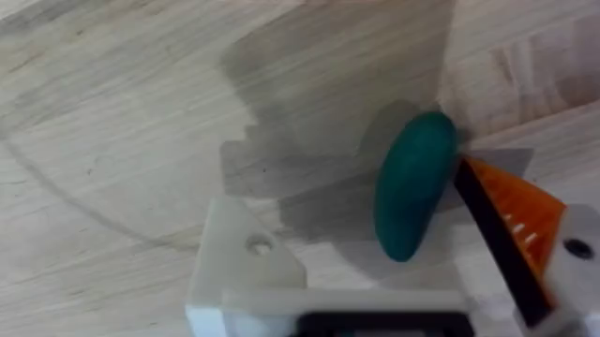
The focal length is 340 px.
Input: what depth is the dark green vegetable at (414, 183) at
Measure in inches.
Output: 5.6 in
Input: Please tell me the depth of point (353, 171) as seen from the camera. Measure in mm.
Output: 184 mm
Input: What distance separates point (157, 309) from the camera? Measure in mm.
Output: 238 mm
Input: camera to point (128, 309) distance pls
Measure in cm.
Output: 23.8 cm
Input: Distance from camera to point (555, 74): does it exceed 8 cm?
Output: yes
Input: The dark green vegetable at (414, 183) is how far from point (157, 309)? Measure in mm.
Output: 197 mm
